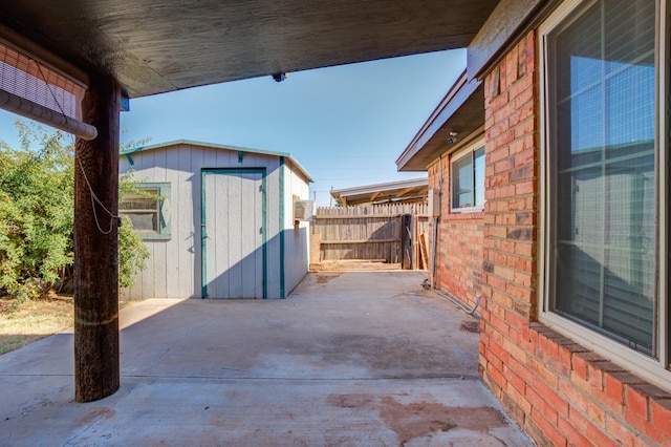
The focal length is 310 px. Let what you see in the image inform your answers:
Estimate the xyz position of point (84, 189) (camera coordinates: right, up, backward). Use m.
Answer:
(-1.66, 0.23, -2.08)

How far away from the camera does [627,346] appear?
118cm

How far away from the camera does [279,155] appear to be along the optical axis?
5098 mm

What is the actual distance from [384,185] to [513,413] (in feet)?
30.8

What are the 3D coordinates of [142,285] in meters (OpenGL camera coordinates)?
(-3.21, -1.03, -5.21)

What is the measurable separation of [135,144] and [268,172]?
7.32ft

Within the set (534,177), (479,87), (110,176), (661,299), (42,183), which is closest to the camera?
(661,299)

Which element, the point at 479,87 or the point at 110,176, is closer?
the point at 110,176

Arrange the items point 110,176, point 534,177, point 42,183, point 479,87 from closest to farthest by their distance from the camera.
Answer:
point 534,177 < point 110,176 < point 479,87 < point 42,183

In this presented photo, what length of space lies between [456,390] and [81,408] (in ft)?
8.01

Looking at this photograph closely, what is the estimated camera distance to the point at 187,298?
512 centimetres

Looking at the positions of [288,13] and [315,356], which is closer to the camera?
[288,13]

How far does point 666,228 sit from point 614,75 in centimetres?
67

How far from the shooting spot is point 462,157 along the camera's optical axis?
4.60 metres

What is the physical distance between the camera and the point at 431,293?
532 cm

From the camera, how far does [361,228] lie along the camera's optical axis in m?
9.23

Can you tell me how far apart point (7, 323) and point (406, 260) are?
24.3 feet

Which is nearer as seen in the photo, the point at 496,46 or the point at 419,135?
the point at 496,46

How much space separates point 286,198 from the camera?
5562 millimetres

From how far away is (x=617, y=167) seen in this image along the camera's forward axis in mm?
1266

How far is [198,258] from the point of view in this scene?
5152 millimetres

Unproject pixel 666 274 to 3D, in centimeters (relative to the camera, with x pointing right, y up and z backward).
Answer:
(109, -17, -103)

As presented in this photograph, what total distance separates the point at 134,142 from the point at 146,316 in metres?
2.86
